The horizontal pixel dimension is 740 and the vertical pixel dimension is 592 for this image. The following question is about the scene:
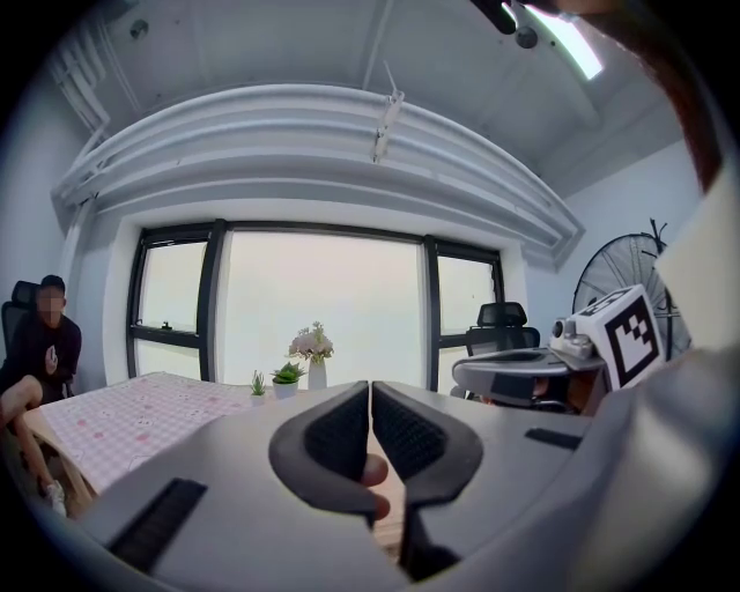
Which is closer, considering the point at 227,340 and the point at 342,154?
the point at 342,154

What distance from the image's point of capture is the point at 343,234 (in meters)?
1.31

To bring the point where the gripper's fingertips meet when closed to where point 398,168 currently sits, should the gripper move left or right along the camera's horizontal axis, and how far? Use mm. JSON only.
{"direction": "right", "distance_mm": 167}

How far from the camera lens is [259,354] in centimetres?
108.3

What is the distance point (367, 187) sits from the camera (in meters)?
1.05

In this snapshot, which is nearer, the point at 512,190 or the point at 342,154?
the point at 342,154

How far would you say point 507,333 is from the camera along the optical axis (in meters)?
1.03

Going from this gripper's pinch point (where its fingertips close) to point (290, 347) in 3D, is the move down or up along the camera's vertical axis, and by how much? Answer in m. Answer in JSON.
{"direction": "down", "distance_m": 0.145}

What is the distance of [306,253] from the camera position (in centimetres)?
126.3

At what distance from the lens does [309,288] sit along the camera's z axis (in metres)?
1.24

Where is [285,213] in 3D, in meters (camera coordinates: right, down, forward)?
(-0.591, -0.574, 1.075)

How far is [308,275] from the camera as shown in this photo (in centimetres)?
124.5

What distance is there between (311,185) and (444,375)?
68.44 inches

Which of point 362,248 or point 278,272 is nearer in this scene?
point 278,272

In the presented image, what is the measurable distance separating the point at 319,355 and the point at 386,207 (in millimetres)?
966

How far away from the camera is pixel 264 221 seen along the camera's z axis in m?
1.14

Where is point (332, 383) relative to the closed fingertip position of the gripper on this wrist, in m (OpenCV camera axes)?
(-0.283, 0.582, 1.064)

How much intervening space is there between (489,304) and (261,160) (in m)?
1.83

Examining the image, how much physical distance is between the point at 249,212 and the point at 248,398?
3.762ft

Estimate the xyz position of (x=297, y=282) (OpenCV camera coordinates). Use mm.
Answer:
(-531, -97, 1219)

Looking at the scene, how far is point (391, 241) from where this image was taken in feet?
4.68

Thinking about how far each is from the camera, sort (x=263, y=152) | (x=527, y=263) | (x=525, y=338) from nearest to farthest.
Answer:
1. (x=263, y=152)
2. (x=525, y=338)
3. (x=527, y=263)

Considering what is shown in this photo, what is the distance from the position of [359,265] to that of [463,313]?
1031mm

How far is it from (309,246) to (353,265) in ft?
1.21

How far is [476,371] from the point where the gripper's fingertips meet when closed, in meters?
0.10

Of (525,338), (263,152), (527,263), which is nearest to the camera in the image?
(263,152)

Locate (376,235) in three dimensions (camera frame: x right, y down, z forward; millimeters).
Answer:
(48, -489, 1358)
